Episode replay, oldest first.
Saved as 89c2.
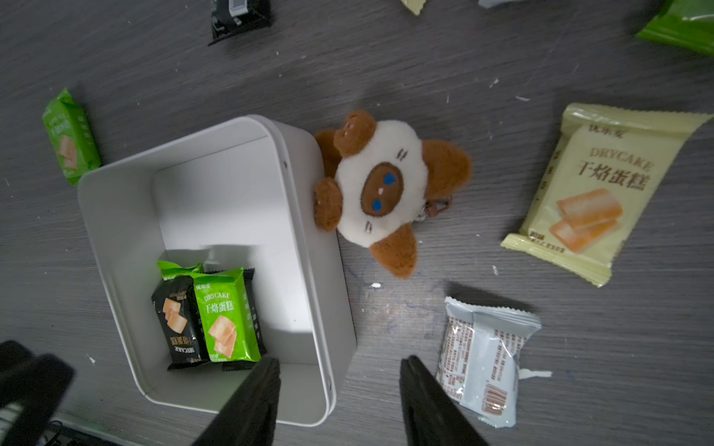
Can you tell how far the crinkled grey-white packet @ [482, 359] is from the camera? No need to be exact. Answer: 16 centimeters.
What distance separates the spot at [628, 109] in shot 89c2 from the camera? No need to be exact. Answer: 13 centimeters.
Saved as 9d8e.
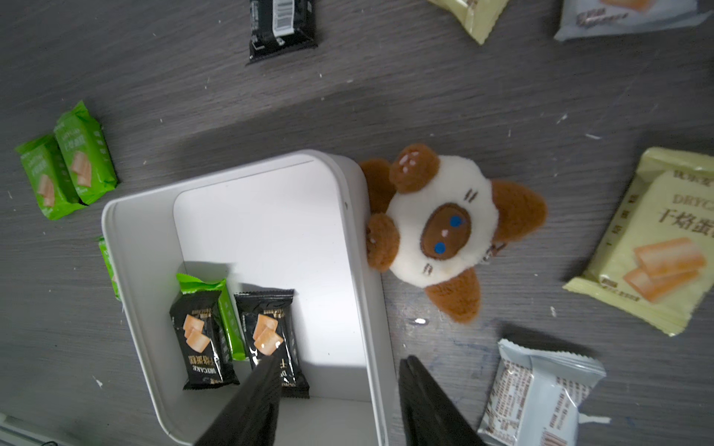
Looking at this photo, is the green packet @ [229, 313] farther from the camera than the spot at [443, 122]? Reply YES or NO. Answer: YES.
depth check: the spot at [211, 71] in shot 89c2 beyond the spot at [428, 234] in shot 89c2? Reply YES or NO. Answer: YES.
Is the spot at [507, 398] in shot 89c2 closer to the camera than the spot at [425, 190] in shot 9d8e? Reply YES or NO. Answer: NO.
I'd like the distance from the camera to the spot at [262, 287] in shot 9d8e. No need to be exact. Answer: 22 centimeters.
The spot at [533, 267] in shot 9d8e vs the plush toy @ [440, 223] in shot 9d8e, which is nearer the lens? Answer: The plush toy @ [440, 223] in shot 9d8e.
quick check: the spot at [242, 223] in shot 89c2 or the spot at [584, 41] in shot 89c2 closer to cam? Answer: The spot at [584, 41] in shot 89c2.
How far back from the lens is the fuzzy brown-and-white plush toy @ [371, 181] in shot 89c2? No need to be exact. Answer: 14 centimeters.
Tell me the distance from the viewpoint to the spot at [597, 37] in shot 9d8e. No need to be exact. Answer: 13 centimeters.
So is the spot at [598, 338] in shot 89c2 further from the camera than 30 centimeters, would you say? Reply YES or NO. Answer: NO.
